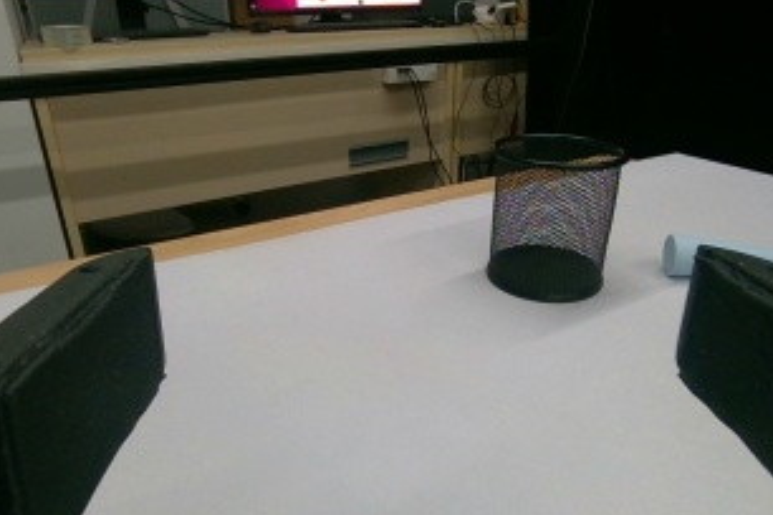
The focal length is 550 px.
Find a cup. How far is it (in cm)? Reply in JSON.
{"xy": [554, 218], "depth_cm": 35.2}
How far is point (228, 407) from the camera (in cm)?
28.3
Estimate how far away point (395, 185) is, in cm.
210.0
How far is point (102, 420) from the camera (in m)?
0.074
